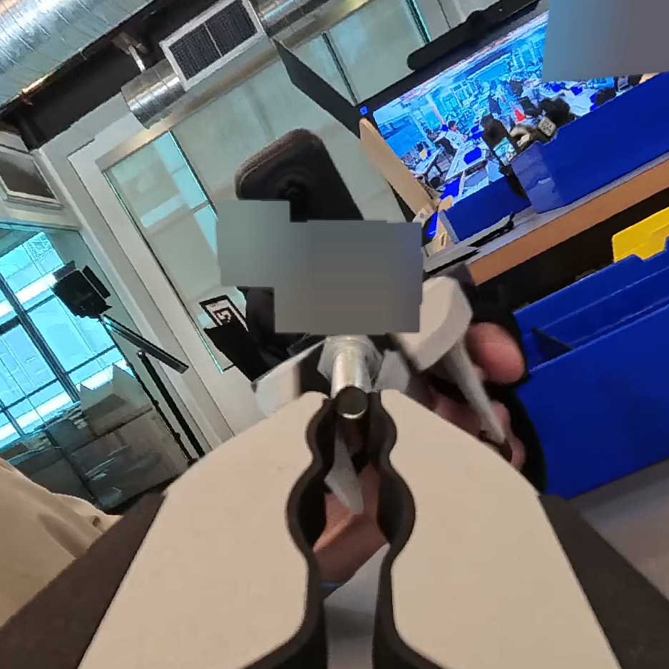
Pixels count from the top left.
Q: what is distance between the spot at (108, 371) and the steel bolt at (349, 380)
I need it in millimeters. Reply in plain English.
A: The segment joining the spot at (108, 371) and the steel bolt at (349, 380) has a length of 5141 mm.
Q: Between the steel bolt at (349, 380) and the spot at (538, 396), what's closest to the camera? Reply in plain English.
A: Between the steel bolt at (349, 380) and the spot at (538, 396), the lens is nearest to the steel bolt at (349, 380).
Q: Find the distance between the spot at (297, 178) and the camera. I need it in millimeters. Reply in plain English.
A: The spot at (297, 178) appears at a camera distance of 272 mm.
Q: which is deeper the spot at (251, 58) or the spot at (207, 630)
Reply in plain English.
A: Looking at the spot at (251, 58) and the spot at (207, 630), the one further back is the spot at (251, 58).
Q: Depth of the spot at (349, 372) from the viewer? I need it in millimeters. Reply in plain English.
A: The z-distance from the camera to the spot at (349, 372) is 141 mm.
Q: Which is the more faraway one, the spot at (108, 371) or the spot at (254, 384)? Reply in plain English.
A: Between the spot at (108, 371) and the spot at (254, 384), the object deeper in the scene is the spot at (108, 371).
